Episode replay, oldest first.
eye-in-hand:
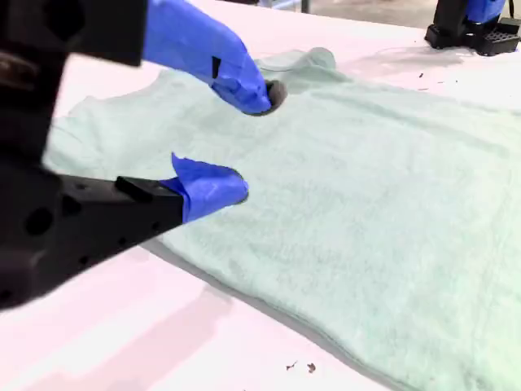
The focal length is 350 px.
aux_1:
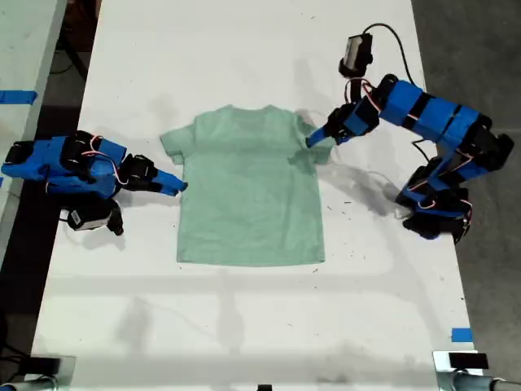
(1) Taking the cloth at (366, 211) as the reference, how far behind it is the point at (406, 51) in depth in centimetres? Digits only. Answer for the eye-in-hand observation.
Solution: 22.1
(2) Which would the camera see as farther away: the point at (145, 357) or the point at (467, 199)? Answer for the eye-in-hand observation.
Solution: point at (467, 199)
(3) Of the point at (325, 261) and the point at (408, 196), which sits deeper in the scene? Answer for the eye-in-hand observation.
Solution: point at (408, 196)
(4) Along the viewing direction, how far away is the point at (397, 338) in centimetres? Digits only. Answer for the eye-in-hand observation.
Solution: 11.6
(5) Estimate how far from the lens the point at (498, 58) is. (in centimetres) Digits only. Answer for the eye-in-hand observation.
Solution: 35.4
